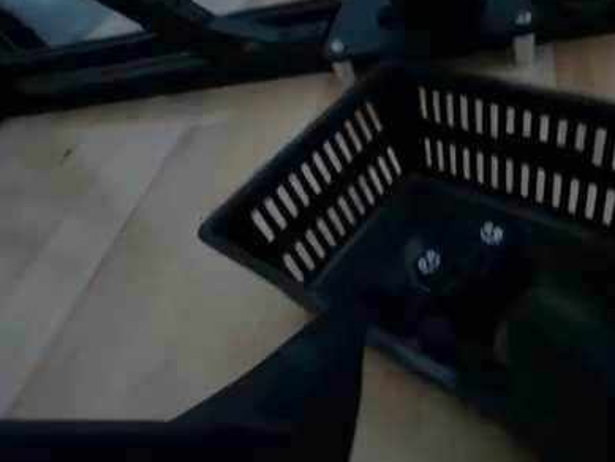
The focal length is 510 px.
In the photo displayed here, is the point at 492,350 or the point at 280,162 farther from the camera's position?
the point at 280,162

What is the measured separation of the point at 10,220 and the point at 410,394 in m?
0.283

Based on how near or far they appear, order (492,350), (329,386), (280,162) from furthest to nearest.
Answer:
(280,162) → (492,350) → (329,386)

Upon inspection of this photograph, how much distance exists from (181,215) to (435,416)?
0.178 meters

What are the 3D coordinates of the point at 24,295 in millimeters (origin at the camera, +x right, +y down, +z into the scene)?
(-145, 33, 290)

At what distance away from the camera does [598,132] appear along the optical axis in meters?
0.171

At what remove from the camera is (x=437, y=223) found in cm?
21.7

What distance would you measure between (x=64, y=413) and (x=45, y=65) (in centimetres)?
33.4

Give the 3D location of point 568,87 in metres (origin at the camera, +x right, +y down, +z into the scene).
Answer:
(0.134, -0.074, 0.248)

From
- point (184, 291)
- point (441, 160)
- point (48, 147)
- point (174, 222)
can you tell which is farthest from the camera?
point (48, 147)

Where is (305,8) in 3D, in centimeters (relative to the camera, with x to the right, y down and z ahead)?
(0.0, -15.9, 37.0)

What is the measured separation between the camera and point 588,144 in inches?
6.57

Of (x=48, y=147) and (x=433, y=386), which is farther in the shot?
(x=48, y=147)

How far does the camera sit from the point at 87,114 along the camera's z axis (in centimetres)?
41.4

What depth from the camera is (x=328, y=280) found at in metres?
0.218

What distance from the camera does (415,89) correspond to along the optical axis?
0.213 m

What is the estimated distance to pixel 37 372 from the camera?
0.248 meters

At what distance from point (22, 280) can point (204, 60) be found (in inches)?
6.90

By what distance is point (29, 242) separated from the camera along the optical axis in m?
0.322

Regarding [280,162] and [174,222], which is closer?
[280,162]

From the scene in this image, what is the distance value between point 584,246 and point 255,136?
0.199 meters

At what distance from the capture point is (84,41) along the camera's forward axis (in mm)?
463

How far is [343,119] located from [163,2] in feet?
0.623
